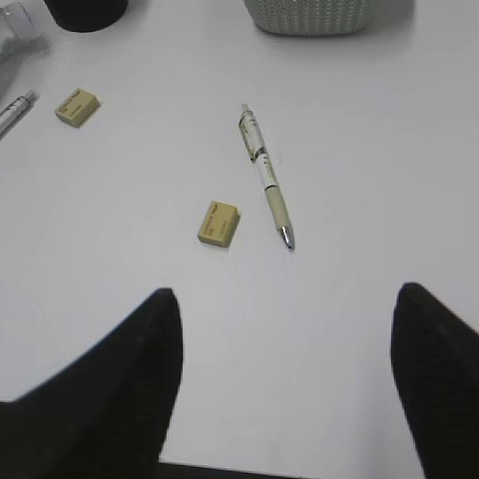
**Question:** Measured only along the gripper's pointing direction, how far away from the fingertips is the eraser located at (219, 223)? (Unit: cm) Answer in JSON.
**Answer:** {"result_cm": 24}

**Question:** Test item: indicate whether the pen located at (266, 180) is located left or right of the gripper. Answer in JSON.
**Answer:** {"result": "left"}

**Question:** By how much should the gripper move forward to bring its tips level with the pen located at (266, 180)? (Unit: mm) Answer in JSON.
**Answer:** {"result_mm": 273}

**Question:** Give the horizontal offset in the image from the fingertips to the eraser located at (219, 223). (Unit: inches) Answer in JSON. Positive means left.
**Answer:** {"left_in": 2}

